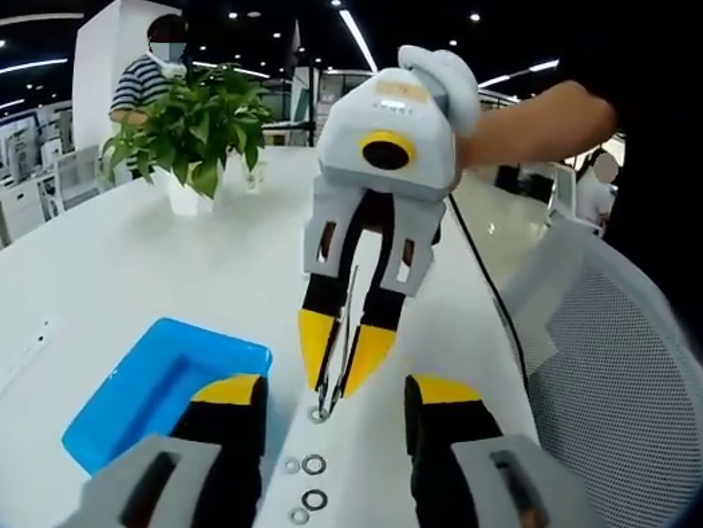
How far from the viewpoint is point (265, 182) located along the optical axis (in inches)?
33.63

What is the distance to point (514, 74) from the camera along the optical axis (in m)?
3.96

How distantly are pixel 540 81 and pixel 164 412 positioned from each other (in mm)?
6485

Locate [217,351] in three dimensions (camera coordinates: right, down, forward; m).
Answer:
(-0.120, 0.081, 0.227)

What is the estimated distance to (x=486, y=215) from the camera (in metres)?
3.45

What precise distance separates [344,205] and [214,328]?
0.23 m

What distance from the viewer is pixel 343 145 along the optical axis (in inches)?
5.17

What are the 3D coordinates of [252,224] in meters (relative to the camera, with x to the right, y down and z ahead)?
(-0.206, -0.081, 0.559)

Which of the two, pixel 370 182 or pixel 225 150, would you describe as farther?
pixel 225 150

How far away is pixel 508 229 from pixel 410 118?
11.598 feet

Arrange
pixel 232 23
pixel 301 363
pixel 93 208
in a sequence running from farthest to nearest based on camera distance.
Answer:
1. pixel 232 23
2. pixel 93 208
3. pixel 301 363

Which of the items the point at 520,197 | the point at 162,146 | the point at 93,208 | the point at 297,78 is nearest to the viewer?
the point at 162,146

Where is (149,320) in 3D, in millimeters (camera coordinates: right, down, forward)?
(-249, 75, 282)

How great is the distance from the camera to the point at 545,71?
3397mm

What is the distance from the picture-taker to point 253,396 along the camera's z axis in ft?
0.29

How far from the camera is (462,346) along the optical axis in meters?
0.31

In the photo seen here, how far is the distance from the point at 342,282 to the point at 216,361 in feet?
0.53

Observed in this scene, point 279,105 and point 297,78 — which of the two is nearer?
point 297,78

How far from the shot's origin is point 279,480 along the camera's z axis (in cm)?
16.2

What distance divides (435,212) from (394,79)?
0.08 metres

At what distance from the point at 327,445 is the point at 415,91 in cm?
24.8

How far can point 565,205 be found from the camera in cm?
179.9

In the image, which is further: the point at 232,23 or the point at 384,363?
the point at 232,23
